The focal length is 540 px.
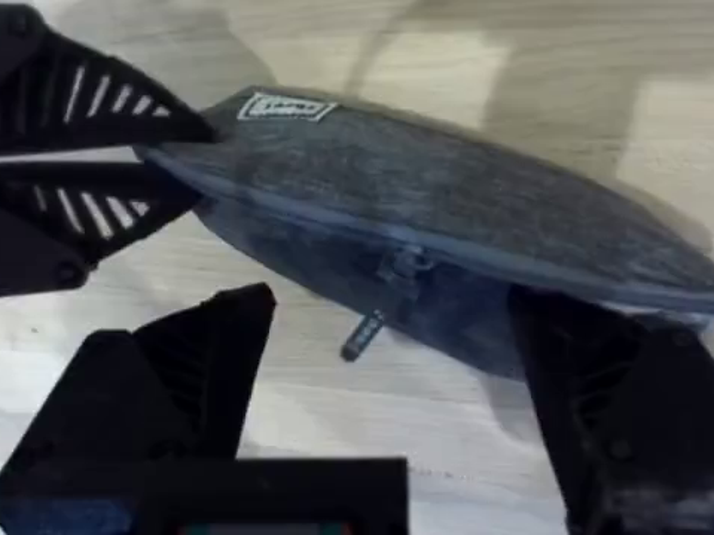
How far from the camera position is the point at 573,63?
0.22m

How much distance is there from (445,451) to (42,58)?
253 millimetres

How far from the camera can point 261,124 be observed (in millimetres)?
223

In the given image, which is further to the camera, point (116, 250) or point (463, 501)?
point (463, 501)

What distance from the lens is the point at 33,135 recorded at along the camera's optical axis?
177mm

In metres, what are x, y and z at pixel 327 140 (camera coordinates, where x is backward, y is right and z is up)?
(-0.217, -0.011, 0.051)

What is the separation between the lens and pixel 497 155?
21.9 cm

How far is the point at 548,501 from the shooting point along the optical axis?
0.948ft

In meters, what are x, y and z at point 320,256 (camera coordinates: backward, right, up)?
(-0.221, -0.014, 0.005)

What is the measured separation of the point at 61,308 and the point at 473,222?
0.27 m

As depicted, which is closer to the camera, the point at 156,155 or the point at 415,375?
the point at 156,155

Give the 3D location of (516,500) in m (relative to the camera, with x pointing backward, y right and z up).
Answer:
(-0.294, 0.087, -0.127)

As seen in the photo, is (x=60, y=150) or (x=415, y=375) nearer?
(x=60, y=150)

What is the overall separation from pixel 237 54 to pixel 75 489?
0.21 meters

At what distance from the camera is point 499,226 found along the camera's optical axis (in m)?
0.20

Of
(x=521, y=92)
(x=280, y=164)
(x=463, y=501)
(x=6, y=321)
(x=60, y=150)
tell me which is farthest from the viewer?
(x=6, y=321)

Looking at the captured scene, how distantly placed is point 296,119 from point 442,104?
6.7 cm

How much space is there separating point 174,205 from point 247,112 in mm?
56

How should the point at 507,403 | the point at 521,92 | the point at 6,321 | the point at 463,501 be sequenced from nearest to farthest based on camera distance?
the point at 521,92, the point at 507,403, the point at 463,501, the point at 6,321

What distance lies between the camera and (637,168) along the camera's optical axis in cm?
22.7

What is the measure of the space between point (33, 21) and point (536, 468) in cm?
28.8

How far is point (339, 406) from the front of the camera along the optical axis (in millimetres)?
309

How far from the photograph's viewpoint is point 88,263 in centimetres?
18.2
